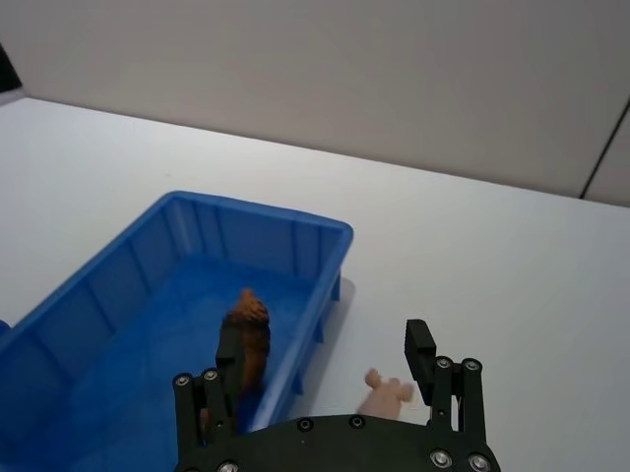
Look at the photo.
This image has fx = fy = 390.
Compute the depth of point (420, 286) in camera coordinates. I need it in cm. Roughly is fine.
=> 36
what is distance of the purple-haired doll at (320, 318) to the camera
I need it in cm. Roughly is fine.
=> Can't see any purple-haired doll.
